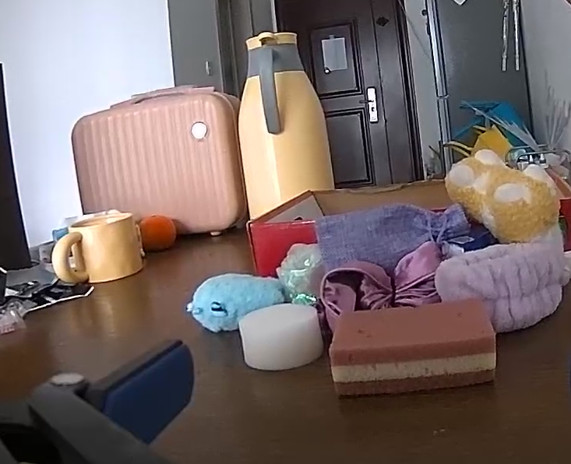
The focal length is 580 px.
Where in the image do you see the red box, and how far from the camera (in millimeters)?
[283, 232], 592 millimeters

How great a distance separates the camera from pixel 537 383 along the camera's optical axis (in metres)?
0.313

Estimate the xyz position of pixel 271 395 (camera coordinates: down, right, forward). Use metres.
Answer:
(0.106, -0.011, 0.368)

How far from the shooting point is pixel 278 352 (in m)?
0.402

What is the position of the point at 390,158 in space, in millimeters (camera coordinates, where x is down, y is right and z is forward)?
(-668, 950, 5187)

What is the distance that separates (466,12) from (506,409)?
3324 millimetres

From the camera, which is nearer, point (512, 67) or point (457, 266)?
point (457, 266)

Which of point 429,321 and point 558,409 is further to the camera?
point 429,321

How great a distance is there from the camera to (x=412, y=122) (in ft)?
16.623

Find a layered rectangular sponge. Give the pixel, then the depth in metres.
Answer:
(411, 346), 0.331 metres

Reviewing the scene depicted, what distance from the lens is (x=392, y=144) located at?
16.925 ft

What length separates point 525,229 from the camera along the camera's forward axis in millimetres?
423

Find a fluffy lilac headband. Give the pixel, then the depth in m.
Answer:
(498, 281), 0.385 m

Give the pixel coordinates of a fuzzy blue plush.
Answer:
(234,303)

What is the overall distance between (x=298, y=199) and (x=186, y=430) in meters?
0.460

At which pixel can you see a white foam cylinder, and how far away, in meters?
(280, 337), 0.402 meters

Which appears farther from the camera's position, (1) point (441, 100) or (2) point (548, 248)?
(1) point (441, 100)

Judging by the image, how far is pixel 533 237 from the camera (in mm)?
425

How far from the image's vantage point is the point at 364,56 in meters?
5.059

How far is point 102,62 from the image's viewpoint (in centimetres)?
324.8

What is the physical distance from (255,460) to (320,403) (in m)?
0.068

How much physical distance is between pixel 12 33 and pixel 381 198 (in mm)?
3488
